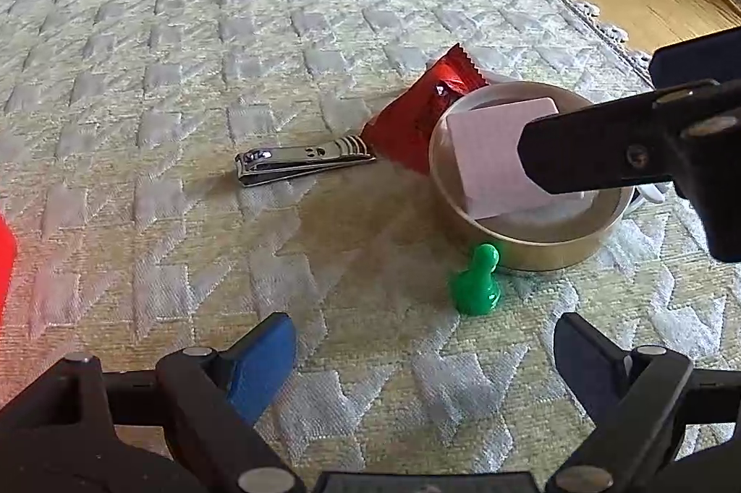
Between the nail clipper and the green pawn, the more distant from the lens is the nail clipper.
